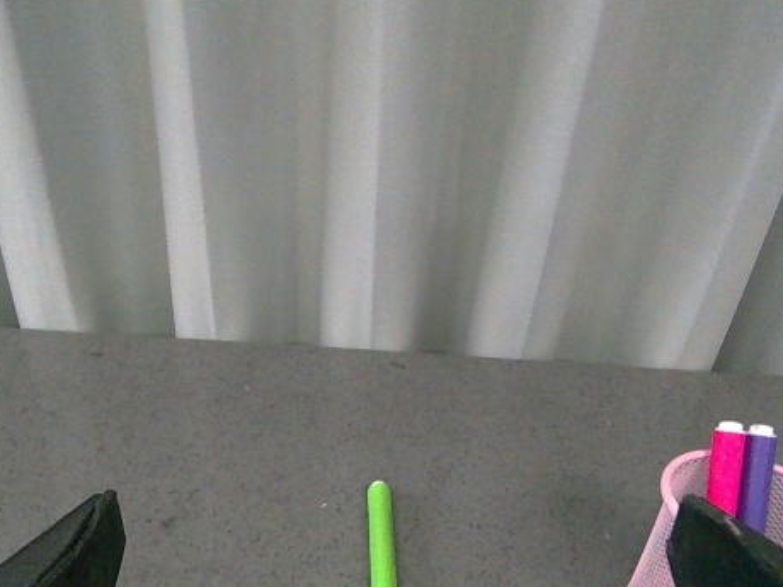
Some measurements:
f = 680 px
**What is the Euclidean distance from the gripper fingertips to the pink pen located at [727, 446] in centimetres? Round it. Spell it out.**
Twenty-six centimetres.

